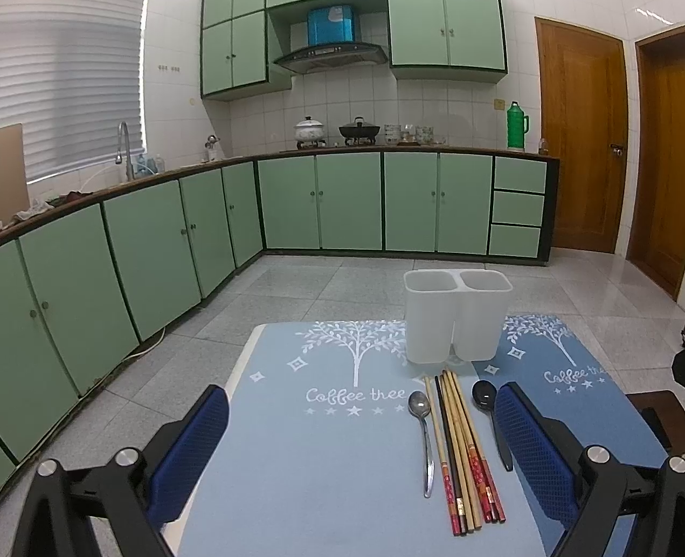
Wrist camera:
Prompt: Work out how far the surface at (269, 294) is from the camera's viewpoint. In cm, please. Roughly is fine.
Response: around 191 centimeters

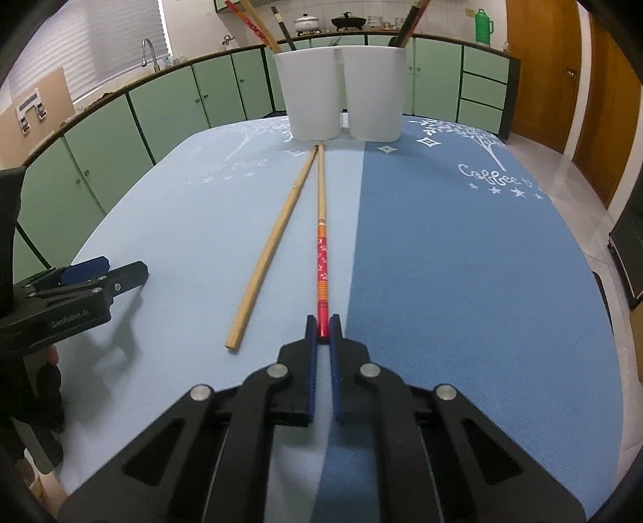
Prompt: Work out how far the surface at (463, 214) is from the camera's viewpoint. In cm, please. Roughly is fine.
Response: around 17 centimeters

